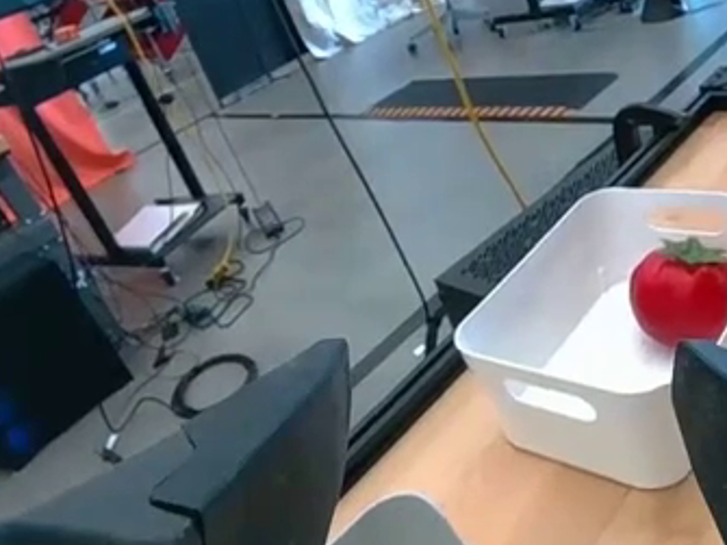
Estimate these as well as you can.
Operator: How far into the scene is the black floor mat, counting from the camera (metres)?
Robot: The depth is 3.58 meters.
